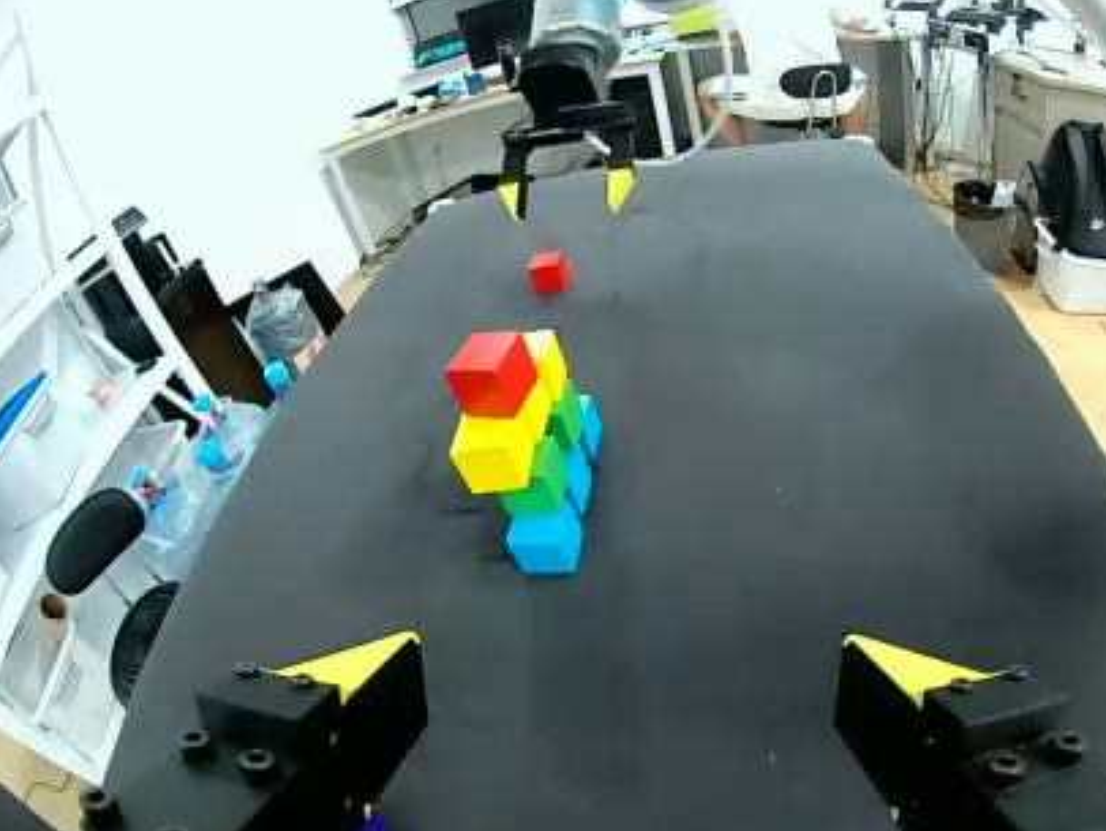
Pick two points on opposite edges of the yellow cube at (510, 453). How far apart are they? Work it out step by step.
Actual size ≈ 3.4 cm
Edge pixels: (496, 419), (524, 484)
Size in pixels = √((524 - 496)² + (484 - 419)²) = 71 px
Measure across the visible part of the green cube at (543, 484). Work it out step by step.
Actual size ≈ 3.6 cm
Edge pixels: (524, 513), (562, 456)
Size in pixels = √((562 - 524)² + (513 - 456)²) = 69 px
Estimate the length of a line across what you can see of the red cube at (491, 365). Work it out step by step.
Actual size ≈ 4.0 cm
Edge pixels: (489, 332), (495, 414)
Size in pixels = √((495 - 489)² + (414 - 332)²) = 82 px
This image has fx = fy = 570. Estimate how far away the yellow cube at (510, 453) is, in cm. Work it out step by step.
Distance = focal length · actual size / size in pixels = 570 · 3.4 / 71 = 27.3 cm
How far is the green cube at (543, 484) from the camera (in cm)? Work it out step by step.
Distance = focal length · actual size / size in pixels = 570 · 3.6 / 69 = 29.7 cm
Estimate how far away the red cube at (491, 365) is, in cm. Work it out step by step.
Distance = focal length · actual size / size in pixels = 570 · 4.0 / 82 = 27.8 cm
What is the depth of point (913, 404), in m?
0.34
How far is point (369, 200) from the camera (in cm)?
287.2
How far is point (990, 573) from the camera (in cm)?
24.8
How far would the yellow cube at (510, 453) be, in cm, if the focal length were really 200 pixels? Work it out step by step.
Distance = focal length · actual size / size in pixels = 200 · 3.4 / 71 = 9.6 cm
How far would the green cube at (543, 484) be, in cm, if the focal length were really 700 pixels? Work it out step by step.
Distance = focal length · actual size / size in pixels = 700 · 3.6 / 69 = 36.5 cm
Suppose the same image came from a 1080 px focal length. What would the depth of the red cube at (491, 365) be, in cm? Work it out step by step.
Distance = focal length · actual size / size in pixels = 1080 · 4.0 / 82 = 52.7 cm
